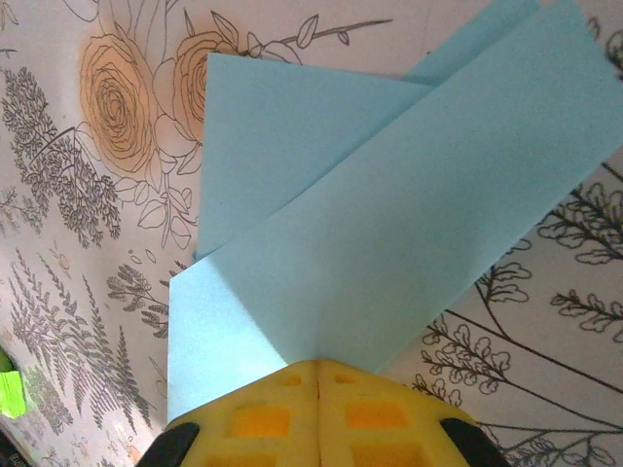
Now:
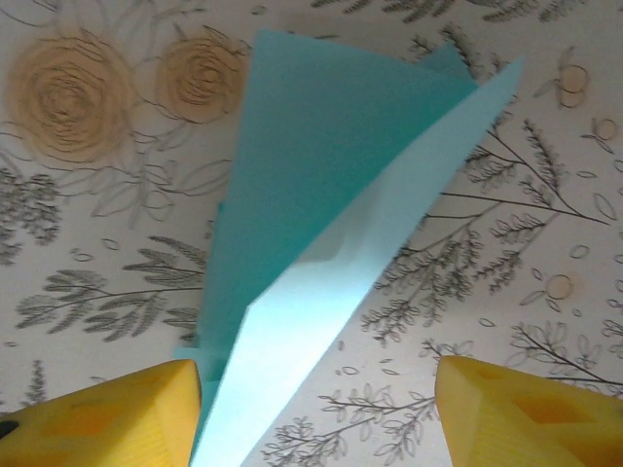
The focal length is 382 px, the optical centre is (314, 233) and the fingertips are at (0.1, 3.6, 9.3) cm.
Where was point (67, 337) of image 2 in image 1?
[134, 318]
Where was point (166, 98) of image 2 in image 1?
[182, 113]
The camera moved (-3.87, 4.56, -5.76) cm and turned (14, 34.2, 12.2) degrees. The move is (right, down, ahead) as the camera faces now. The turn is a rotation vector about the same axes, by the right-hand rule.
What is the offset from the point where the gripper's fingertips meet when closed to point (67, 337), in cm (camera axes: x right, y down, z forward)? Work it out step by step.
Match in image 1: (134, 318)
Lens distortion: small
Corrected for the turn = (134, 318) rotated by (-14, -34.2, -12.2) degrees = (-345, 667)
Disparity in x = -345 − 67 = -412 px
Pixels from centre = -345 − 314 = -659 px
Depth = (focal length × move right − pixels from centre × move ahead) / disparity = (382 × (-3.87) − (-659) × (-5.76)) / (-412) = (-1478.34 − 3795.84) / (-412) = -5274.18 / (-412) = 12.8 cm
Right of the camera = (x − centre x) × depth / focal length = (67 − 314) × 12.8 / 382 = -8.3 cm
Down from the camera = (y − centre y) × depth / focal length = (337 − 233) × 12.8 / 382 = 3.5 cm
Offset = (right, down, depth) − fingertips = (-8.3, 3.5, 12.8) − (0.1, 3.6, 9.3) = (-8.4, -0.1, 3.5) cm
Is that point where the fingertips would close? no
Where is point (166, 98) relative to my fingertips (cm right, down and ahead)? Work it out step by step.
Match in image 1: (182, 113)
Lens distortion: small
Corrected for the turn = (182, 113) rotated by (-14, -34.2, -12.2) degrees = (-207, 252)
Disparity in x = -207 − 166 = -373 px
Pixels from centre = -207 − 314 = -521 px
Depth = (focal length × move right − pixels from centre × move ahead) / disparity = (382 × (-3.87) − (-521) × (-5.76)) / (-373) = (-1478.34 − 3000.96) / (-373) = -4479.3 / (-373) = 12.0 cm
Right of the camera = (x − centre x) × depth / focal length = (166 − 314) × 12.0 / 382 = -4.6 cm
Down from the camera = (y − centre y) × depth / focal length = (98 − 233) × 12.0 / 382 = -4.2 cm
Offset = (right, down, depth) − fingertips = (-4.6, -4.2, 12.0) − (0.1, 3.6, 9.3) = (-4.7, -7.8, 2.7) cm
Is that point where the fingertips would close? no
